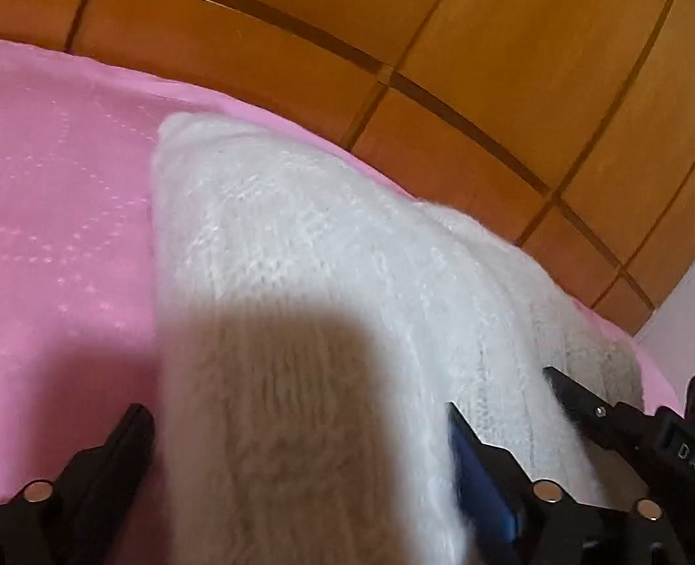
As far as I can tell, the spot at pixel x=556, y=41 is 426 millimeters from the camera.
Between the spot at pixel x=331, y=123 and the spot at pixel x=529, y=176, the lens is nearest to the spot at pixel x=331, y=123.
Seen from the camera, of the spot at pixel x=320, y=121 and the spot at pixel x=524, y=505 the further one is the spot at pixel x=320, y=121.
As far as I can tell, the spot at pixel x=75, y=61 is 302 millimeters from the camera.
